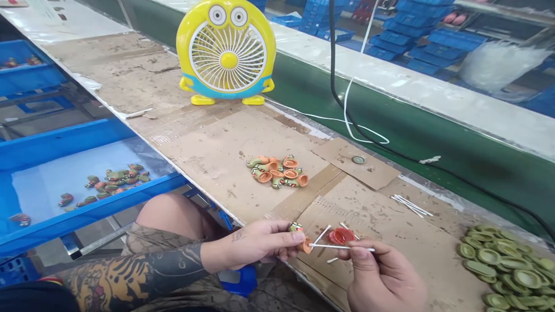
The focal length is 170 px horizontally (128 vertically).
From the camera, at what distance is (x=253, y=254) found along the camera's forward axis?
0.203 metres

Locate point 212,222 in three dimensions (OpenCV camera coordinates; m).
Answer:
(-0.205, 0.278, 0.495)

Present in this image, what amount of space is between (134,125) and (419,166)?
0.788 metres

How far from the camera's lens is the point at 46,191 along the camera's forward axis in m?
0.437

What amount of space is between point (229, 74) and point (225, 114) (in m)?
0.127

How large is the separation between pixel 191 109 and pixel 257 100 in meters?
0.209

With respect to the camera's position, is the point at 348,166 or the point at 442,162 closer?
the point at 348,166

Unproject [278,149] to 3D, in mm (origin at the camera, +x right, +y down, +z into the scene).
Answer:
(-2, -22, 468)

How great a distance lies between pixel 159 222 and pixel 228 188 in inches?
8.00

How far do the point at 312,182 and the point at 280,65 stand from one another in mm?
770

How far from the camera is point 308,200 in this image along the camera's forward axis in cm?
38.0

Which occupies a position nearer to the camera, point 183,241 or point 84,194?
point 183,241

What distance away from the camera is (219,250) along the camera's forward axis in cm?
20.4

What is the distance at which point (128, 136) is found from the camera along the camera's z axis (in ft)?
2.127

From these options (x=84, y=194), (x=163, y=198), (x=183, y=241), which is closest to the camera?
(x=183, y=241)

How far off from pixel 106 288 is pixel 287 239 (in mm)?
250

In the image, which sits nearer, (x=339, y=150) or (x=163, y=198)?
(x=163, y=198)

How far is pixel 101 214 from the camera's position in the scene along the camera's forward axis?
1.351 feet

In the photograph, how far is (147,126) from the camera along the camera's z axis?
1.420 feet

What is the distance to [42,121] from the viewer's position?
1.143m

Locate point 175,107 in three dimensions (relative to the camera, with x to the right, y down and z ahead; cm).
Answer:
(-30.6, -19.2, 50.8)

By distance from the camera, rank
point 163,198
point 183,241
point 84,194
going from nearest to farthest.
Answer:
point 183,241
point 163,198
point 84,194

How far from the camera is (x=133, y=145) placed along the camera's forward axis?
631mm
